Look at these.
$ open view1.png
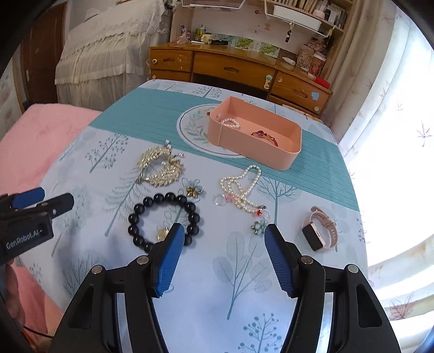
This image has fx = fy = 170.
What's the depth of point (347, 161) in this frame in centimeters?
51.3
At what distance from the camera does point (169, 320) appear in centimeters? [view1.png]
12.9
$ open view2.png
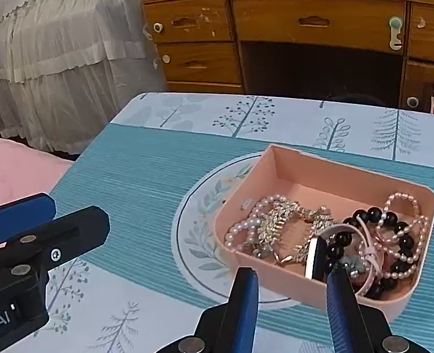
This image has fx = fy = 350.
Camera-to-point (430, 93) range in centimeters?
77.5
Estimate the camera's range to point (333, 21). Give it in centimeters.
79.9
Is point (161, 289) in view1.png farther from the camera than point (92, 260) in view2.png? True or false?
False
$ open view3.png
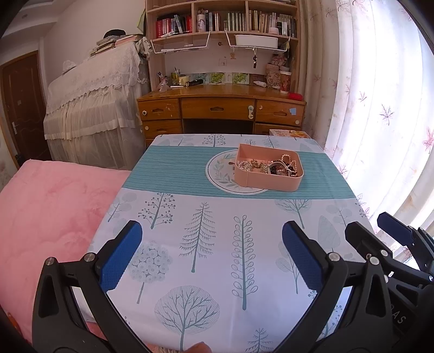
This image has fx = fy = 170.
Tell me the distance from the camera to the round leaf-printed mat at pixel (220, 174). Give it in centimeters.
44.4
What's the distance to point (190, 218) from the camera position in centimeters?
33.1
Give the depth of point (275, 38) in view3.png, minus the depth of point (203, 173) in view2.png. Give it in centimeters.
42.3
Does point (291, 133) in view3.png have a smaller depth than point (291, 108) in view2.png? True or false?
False
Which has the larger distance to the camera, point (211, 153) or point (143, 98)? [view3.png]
point (143, 98)
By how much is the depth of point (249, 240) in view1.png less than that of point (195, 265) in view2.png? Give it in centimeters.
12.2
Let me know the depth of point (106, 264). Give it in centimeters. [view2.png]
35.1
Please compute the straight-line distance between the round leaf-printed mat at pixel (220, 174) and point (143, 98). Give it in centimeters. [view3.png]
94.2
